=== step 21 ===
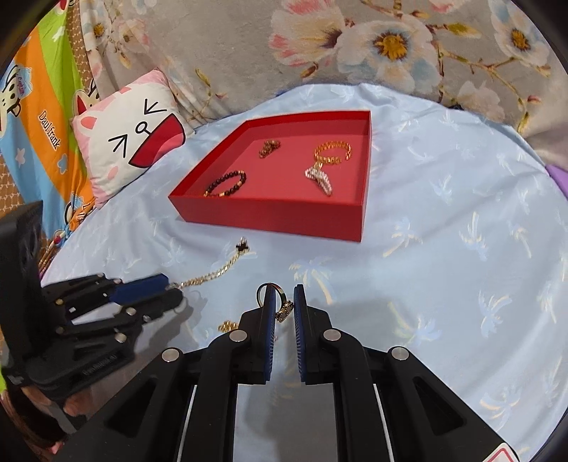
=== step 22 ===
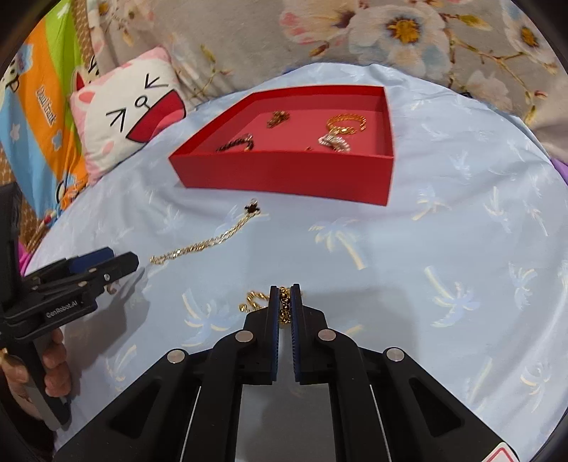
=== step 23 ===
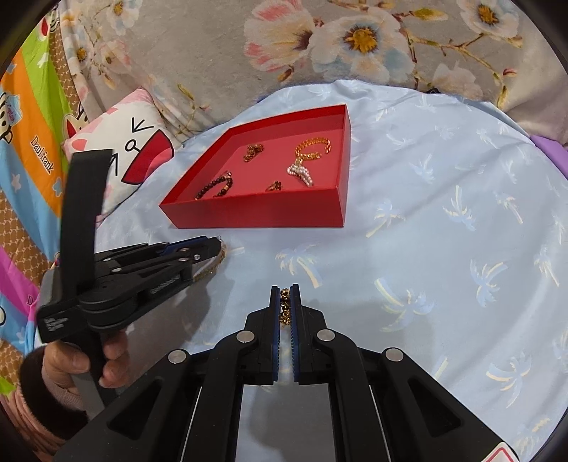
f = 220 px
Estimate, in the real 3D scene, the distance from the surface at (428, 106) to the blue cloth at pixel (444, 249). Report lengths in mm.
294 mm.

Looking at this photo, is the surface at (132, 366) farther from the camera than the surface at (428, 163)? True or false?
False.

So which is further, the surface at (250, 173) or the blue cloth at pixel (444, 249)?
The surface at (250, 173).

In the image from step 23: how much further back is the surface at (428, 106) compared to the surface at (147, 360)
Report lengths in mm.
111 mm.

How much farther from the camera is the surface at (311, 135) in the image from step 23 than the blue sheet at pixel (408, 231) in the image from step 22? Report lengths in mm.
208 mm.

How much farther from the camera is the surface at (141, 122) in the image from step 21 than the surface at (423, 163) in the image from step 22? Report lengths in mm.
243 mm.

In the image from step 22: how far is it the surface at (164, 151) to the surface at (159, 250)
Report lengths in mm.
306 mm.

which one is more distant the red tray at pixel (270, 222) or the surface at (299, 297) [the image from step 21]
The red tray at pixel (270, 222).

